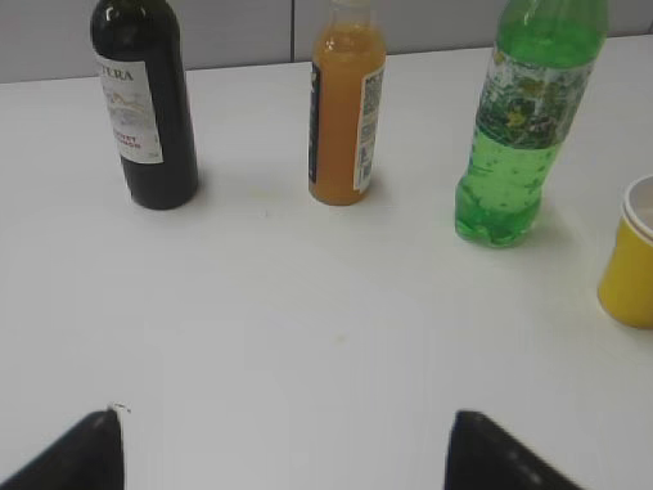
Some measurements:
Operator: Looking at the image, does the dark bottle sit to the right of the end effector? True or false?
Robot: false
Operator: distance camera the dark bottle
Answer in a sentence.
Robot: I'd estimate 0.442 m.
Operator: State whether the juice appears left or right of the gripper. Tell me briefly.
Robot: Right, I think.
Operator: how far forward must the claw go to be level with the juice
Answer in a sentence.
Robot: That'd be 0.361 m.
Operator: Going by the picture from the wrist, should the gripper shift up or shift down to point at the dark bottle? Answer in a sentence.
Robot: It's up.
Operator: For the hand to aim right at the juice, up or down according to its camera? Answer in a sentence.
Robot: Nudge it up.
